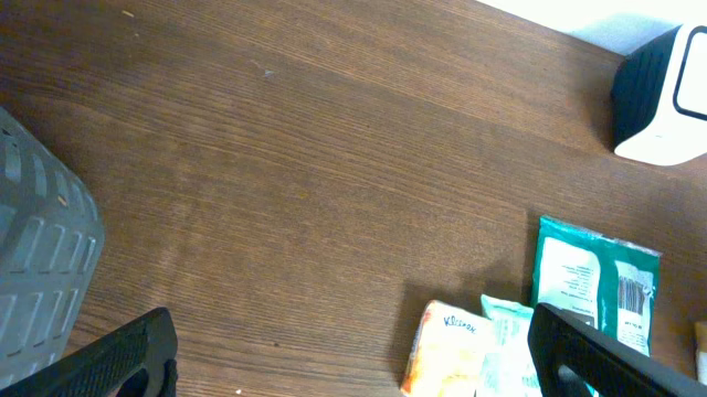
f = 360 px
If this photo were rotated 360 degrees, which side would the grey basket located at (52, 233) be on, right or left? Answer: left
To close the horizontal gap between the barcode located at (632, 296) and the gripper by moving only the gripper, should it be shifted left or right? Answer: right
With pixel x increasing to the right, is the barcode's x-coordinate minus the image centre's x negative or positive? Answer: positive
